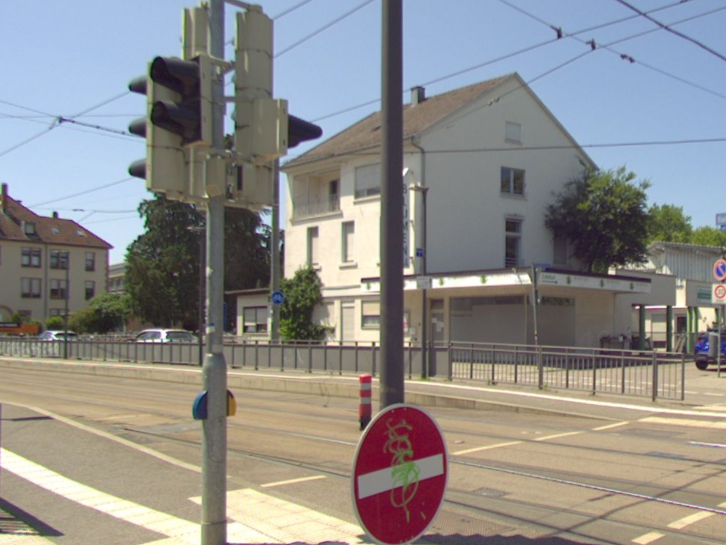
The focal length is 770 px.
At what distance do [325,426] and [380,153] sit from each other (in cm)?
922

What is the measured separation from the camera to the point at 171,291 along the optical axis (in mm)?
59660

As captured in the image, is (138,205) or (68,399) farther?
(138,205)

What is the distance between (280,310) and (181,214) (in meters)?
22.4

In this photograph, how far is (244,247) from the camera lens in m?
62.9

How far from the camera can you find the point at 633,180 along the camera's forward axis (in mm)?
38386

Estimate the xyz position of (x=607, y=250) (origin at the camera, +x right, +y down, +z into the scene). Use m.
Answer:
(12.00, -1.11, 36.39)

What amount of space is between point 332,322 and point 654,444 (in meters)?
31.2

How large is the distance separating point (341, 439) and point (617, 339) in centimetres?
2673

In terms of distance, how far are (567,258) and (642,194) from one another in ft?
16.8

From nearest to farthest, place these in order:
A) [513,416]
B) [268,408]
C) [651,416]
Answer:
1. [651,416]
2. [513,416]
3. [268,408]

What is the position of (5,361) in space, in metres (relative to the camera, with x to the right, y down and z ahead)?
(-15.22, 3.83, 36.41)

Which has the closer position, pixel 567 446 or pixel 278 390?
pixel 567 446

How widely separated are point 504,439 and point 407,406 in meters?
5.11

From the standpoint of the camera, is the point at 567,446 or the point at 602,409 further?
the point at 602,409

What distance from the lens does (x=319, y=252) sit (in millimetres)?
41383

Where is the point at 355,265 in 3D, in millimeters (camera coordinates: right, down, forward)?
(-266, -333, 38796)

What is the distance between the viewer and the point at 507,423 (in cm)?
1218

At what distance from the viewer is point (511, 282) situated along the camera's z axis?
2823 cm

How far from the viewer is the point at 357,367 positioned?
21.0 meters

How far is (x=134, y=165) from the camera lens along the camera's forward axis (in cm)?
519

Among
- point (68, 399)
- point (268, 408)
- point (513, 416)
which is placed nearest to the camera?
point (513, 416)

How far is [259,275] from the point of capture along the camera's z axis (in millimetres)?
62209
